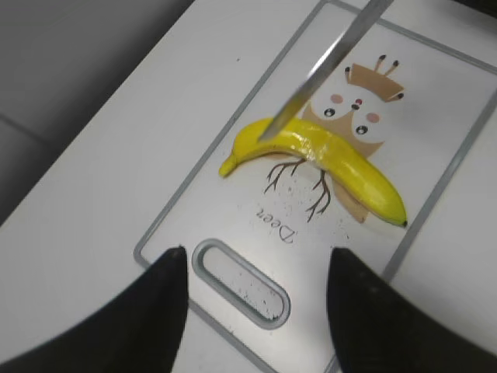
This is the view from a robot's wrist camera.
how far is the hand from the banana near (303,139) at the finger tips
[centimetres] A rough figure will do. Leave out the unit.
26

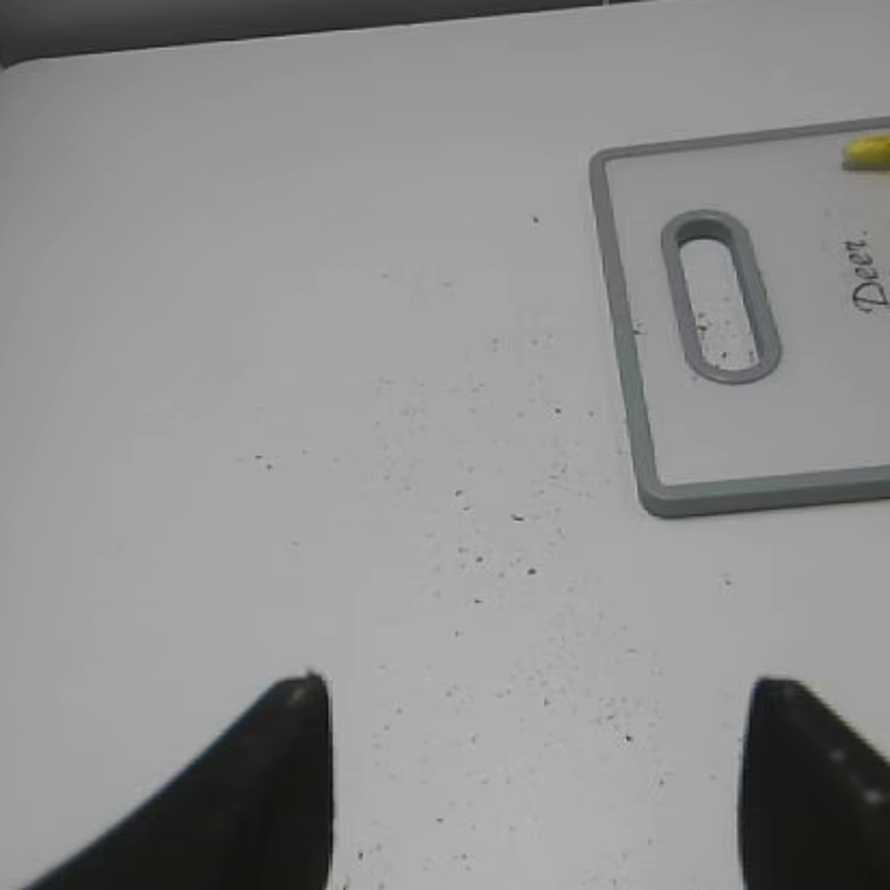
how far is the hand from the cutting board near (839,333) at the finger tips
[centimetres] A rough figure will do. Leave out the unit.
36

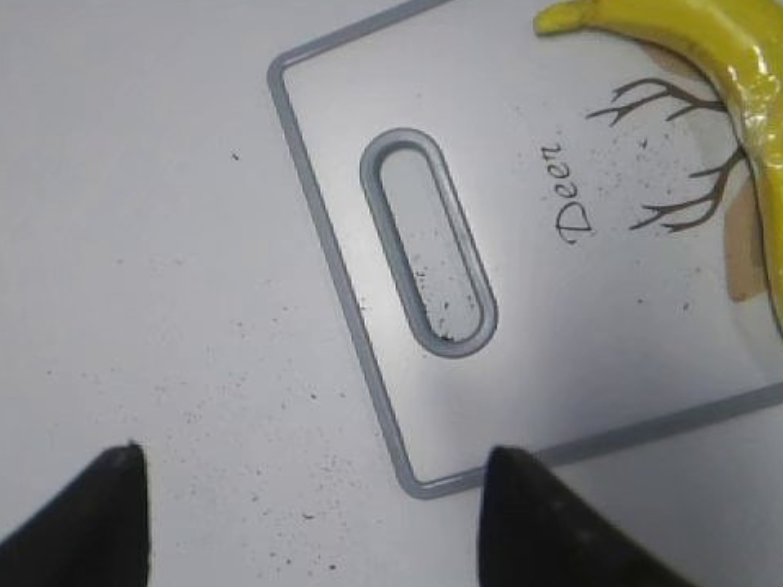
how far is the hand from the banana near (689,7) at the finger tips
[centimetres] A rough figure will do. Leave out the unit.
29

